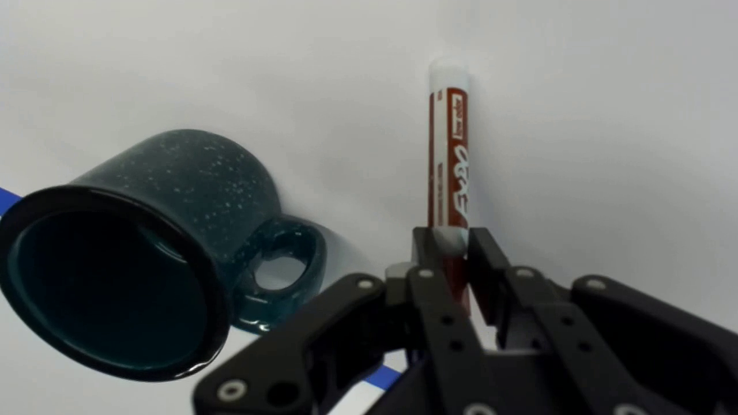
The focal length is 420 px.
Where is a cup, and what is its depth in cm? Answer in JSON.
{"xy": [136, 245], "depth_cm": 24.9}
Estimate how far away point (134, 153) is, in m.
0.20
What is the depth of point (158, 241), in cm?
26.0
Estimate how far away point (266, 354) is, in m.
0.09
